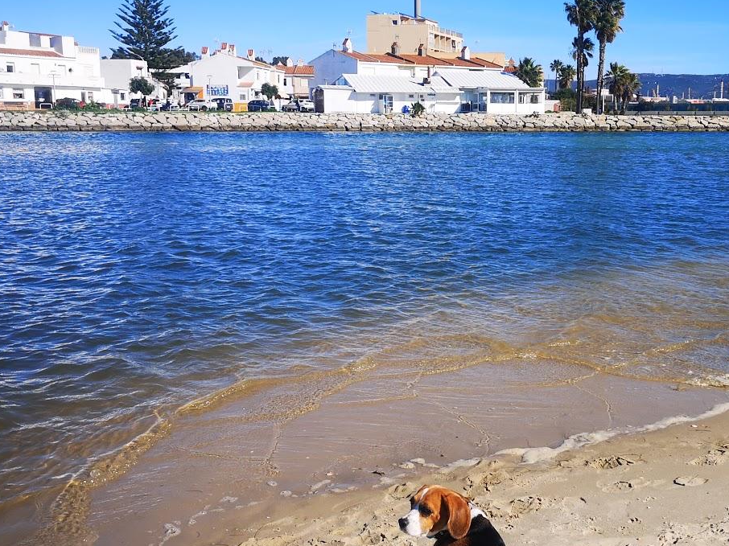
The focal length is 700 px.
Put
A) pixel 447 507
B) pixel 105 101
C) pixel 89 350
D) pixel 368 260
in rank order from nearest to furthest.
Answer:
pixel 447 507 < pixel 89 350 < pixel 368 260 < pixel 105 101

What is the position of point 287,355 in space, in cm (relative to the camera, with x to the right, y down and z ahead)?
(-92, 101, 881)

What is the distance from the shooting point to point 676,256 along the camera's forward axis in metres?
14.3

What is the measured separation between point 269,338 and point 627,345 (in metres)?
4.67

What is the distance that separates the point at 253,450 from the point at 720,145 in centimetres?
5963

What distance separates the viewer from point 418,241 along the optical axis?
647 inches

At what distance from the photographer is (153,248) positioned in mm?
16201

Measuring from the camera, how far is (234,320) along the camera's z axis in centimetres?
1033

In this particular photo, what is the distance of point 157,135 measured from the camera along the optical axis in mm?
62922

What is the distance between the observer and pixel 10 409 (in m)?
7.39

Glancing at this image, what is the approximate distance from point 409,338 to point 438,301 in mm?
1979

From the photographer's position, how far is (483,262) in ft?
46.1

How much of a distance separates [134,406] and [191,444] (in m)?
1.16

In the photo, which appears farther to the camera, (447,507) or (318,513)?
(318,513)

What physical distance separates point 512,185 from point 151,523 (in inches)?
991

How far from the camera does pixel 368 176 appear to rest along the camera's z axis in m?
32.0

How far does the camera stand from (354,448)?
20.5ft

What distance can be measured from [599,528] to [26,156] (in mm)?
42241

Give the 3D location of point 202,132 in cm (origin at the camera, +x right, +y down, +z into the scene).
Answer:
(-1433, -1268, 6585)

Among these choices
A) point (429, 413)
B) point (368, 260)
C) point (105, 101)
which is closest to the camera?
point (429, 413)

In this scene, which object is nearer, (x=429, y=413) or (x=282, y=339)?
(x=429, y=413)

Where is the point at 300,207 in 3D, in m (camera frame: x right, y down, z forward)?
(-1.95, -2.09, 22.70)
